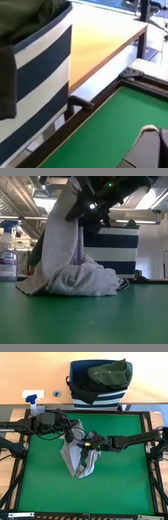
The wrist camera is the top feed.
Operator: distance from camera to the spot at (91, 41) (cm)? No need to be exact.
Robot: About 97 centimeters.
Operator: How far is the spot at (10, 130) from me, looking through this camera (cm)? No need to be exact.
Robot: About 45 centimeters.
Operator: Please determine how far apart the spot at (89, 14) and the spot at (50, 80) are. Report lengths in cm. No need to be exact.
Robot: About 80 centimeters.
